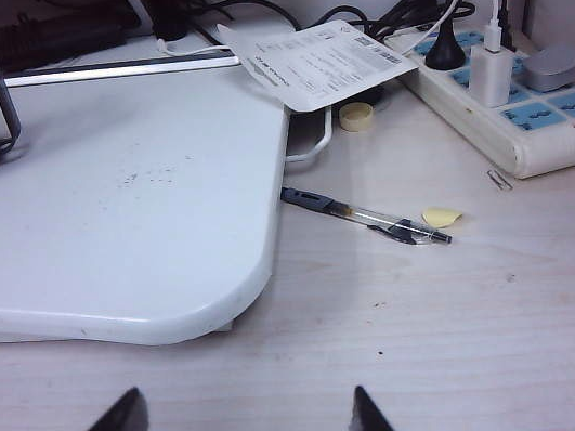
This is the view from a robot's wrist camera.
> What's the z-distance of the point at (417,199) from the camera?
0.364 m
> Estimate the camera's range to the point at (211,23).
0.578 m
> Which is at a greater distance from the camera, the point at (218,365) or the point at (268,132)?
the point at (268,132)
